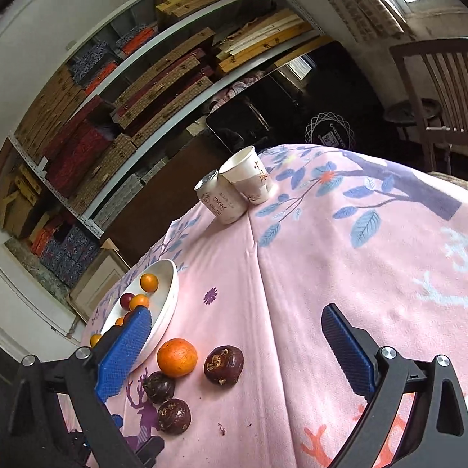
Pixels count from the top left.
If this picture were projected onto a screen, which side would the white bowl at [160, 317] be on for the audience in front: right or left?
left
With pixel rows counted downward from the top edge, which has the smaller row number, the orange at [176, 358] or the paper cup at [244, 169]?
the paper cup
